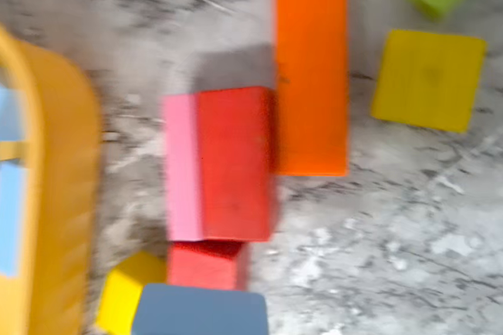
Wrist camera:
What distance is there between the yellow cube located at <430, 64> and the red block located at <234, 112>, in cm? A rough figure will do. Approximately 7 cm
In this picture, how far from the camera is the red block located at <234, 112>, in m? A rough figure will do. Approximately 0.16 m
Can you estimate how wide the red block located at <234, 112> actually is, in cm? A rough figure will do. Approximately 3 cm
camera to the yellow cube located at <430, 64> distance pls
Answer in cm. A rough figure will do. Approximately 14 cm
